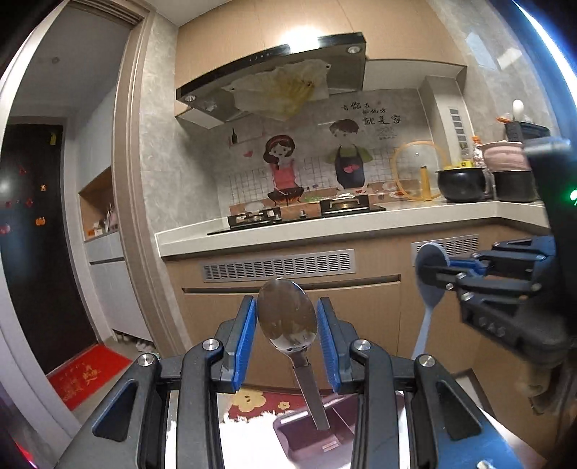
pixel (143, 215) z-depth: 796 mm
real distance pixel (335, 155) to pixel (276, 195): 422 mm
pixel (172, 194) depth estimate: 989 mm
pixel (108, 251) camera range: 1270 mm
